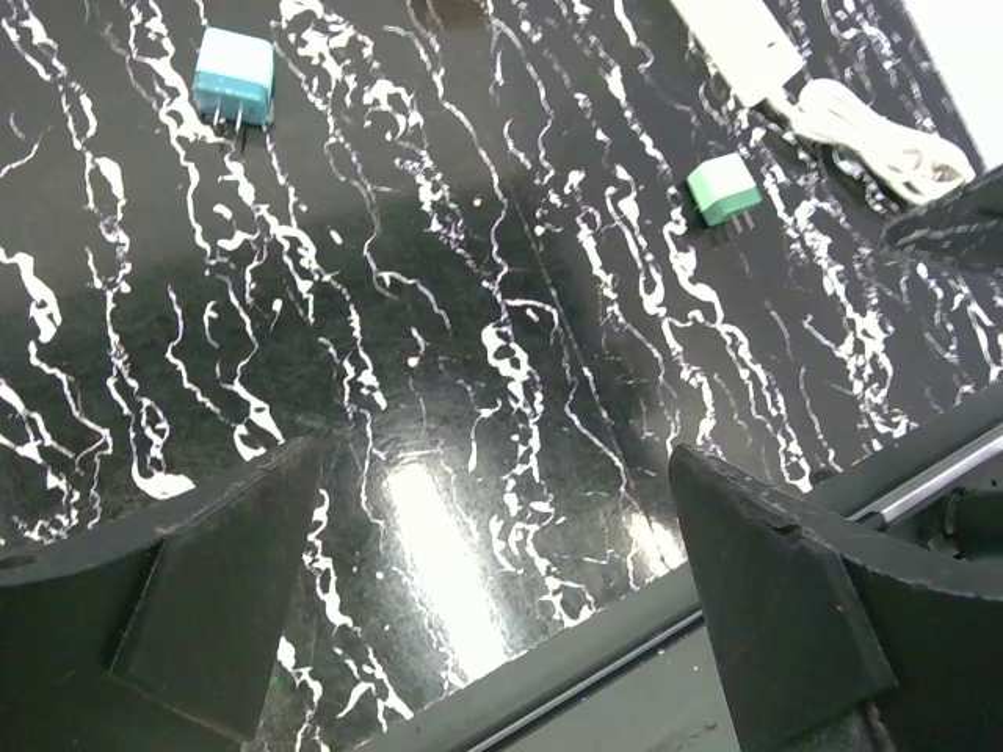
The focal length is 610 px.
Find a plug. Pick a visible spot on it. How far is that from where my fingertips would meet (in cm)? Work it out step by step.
Where the fingertips would meet: pixel (495, 461), depth ≈ 14.9 cm
Plug: pixel (232, 80), depth ≈ 36.6 cm
Ahead = object depth − fingertip depth = 36.6 − 14.9 = 21.7 cm
Right of the fingertips ≈ -16.2 cm
Down from the fingertips ≈ -20.1 cm
Straight-line distance = √(ahead² + right² + down²) = √(21.7² + (-16.2)² + (-20.1)²) = 33.7 cm
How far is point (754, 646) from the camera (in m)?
0.10
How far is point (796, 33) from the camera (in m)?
0.57
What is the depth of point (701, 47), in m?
0.53
